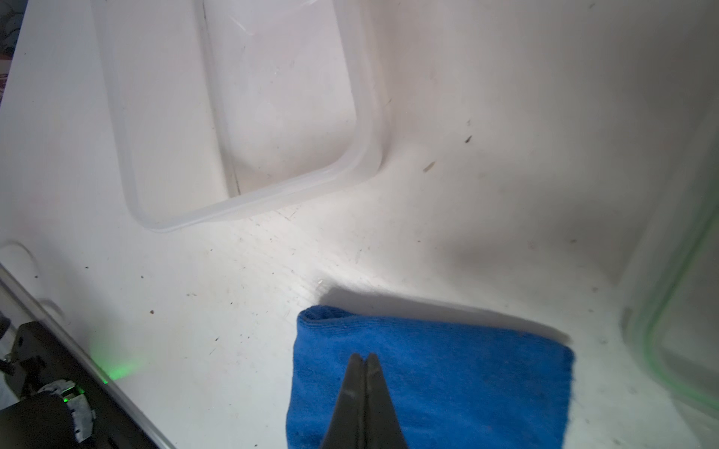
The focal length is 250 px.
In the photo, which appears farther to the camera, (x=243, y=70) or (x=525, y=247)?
(x=243, y=70)

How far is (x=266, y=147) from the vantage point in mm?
183

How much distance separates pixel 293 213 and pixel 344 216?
3.8cm

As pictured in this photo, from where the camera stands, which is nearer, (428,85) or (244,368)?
(428,85)

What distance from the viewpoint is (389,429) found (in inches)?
2.47

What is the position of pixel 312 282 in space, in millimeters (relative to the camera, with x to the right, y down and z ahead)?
(-33, 39, 177)

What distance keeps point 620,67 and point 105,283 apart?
0.41 metres

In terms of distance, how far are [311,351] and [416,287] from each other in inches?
3.20

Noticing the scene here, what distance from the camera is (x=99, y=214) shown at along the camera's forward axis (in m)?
0.23

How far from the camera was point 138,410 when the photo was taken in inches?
8.94

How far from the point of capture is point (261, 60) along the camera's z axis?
0.600 ft

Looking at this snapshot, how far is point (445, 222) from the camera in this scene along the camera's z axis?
154 mm

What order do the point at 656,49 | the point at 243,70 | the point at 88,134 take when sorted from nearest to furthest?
the point at 656,49 → the point at 243,70 → the point at 88,134

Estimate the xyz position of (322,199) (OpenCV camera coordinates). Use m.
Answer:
(-0.025, -0.015, 0.173)

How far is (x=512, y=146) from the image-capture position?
144 millimetres

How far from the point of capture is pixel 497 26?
0.14 metres

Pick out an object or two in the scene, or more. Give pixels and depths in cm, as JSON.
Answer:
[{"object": "blue cloth", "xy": [448, 380], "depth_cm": 14.9}]

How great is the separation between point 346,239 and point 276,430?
146mm
